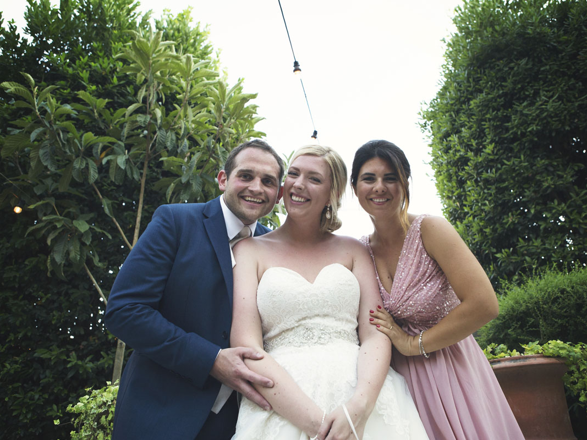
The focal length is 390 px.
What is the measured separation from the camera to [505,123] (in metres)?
4.31

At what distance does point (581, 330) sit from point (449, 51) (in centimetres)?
374

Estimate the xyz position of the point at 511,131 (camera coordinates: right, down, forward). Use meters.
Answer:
(2.40, -0.97, 4.22)

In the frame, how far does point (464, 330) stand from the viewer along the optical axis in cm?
189

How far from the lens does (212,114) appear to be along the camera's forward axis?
383cm

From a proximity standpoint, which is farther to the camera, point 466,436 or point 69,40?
point 69,40

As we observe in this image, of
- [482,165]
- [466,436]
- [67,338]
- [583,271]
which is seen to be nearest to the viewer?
[466,436]

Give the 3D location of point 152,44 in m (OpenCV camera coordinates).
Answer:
(-1.21, -1.51, 3.41)

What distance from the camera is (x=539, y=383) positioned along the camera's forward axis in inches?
99.3

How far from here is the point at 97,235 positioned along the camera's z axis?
3.76 metres

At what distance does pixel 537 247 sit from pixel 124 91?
14.7 ft

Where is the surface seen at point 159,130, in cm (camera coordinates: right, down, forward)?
(-119, -80, 354)

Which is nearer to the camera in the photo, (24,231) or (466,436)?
(466,436)

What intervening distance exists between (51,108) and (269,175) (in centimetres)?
207

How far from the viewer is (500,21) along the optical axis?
4466 mm

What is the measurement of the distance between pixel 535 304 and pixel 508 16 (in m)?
3.35

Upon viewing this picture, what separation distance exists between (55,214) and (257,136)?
203cm

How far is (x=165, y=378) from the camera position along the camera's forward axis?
1869mm

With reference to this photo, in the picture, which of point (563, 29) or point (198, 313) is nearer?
point (198, 313)

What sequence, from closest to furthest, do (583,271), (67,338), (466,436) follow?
(466,436) → (583,271) → (67,338)

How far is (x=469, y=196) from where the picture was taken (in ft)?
14.9

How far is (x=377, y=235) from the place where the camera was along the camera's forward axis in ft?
8.11

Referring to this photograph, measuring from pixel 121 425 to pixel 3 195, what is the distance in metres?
2.64
